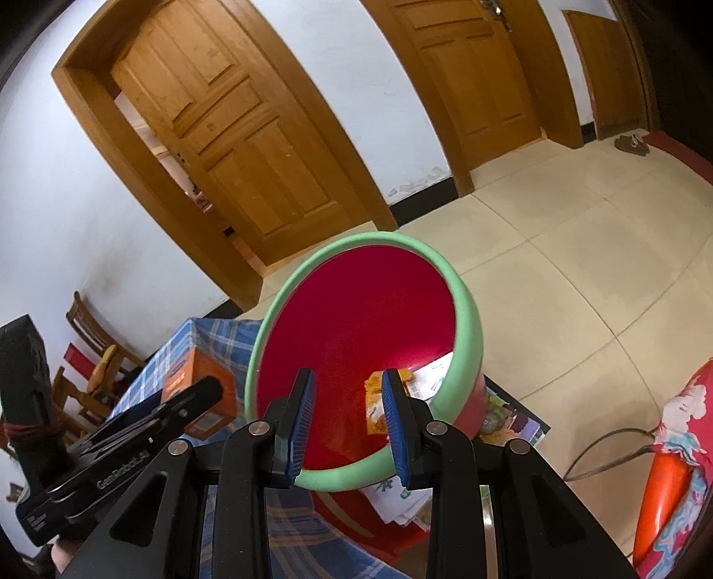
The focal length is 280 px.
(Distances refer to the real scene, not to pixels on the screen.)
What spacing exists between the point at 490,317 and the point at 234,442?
0.834m

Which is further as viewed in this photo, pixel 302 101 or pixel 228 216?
pixel 228 216

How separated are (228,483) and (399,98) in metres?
1.255

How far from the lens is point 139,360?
1.538 metres

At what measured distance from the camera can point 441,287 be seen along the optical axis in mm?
265

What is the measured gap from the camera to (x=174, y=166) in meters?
1.309

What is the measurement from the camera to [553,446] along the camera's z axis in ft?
1.455

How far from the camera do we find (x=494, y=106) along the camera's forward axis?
1.109m

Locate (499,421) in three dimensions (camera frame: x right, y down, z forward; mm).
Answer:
(219, 171, 335)

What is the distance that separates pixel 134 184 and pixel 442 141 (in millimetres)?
1468

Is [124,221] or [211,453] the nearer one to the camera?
[211,453]

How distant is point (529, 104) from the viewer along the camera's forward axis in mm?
1086

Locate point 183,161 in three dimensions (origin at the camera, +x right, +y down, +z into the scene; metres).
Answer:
(-0.969, -0.840, 1.233)

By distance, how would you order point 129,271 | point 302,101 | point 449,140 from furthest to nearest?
point 129,271 > point 449,140 > point 302,101

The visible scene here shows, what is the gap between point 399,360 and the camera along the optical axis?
0.424 meters

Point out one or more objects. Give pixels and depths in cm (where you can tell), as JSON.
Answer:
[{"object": "bin", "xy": [467, 329], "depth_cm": 17.2}, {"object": "cable", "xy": [615, 462]}]

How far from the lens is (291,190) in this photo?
1.397 metres

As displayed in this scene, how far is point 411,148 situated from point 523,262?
26.80 inches
